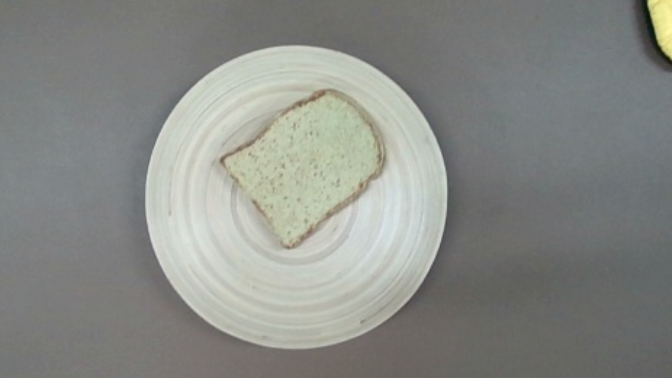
Quick one: is the plate under 550 mm wide?
[A] No
[B] Yes
[B]
Give me the depth of the plate.
[A] 601 mm
[B] 397 mm
[A]
